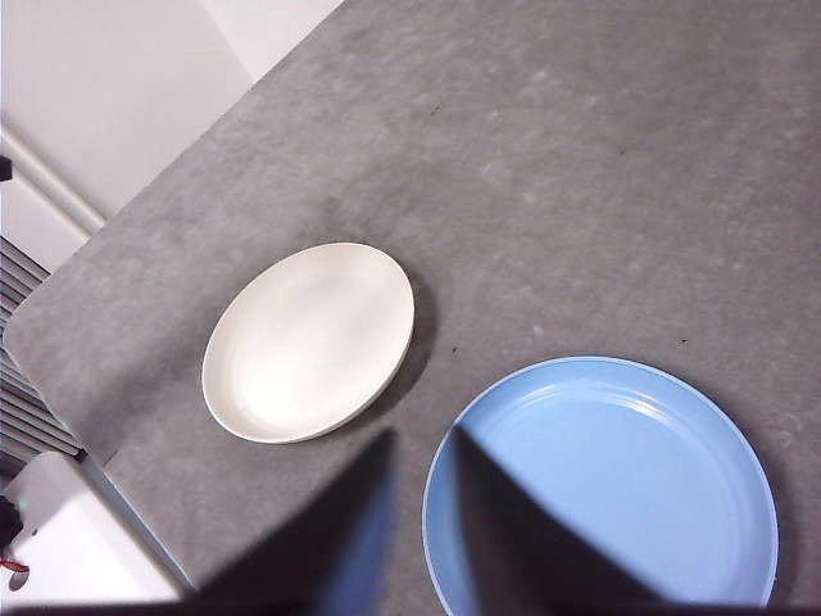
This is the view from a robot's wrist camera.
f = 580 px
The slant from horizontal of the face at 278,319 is 14°.
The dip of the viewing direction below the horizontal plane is 49°.
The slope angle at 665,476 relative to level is 4°.
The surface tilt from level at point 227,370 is 33°.
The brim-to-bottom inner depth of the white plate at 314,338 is 0.021 m.
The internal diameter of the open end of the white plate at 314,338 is 0.183 m.
